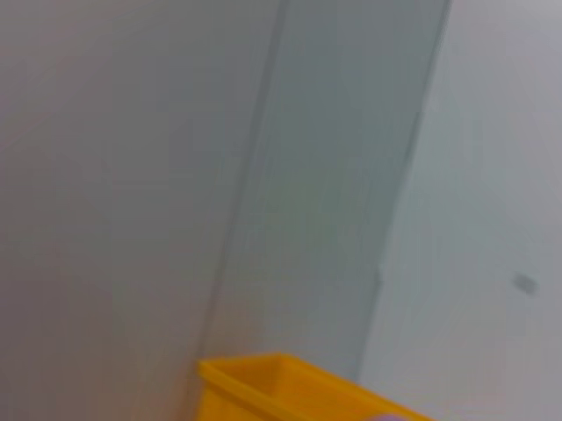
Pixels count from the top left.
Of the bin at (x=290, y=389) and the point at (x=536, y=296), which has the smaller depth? The bin at (x=290, y=389) is closer to the camera.
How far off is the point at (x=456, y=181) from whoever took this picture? 0.788 metres or so.
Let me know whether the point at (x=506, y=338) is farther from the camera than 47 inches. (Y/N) N
